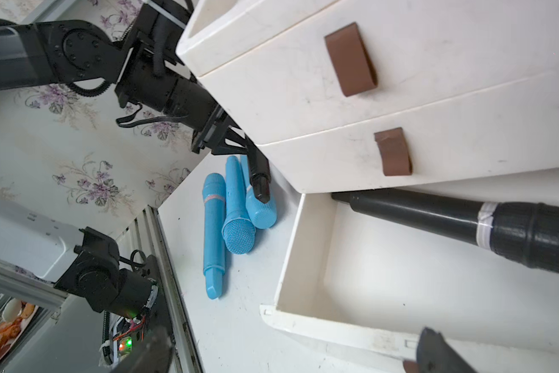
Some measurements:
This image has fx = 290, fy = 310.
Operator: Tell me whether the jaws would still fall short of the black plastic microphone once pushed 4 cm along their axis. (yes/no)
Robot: Yes
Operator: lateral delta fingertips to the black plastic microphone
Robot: Right by 17.6 cm
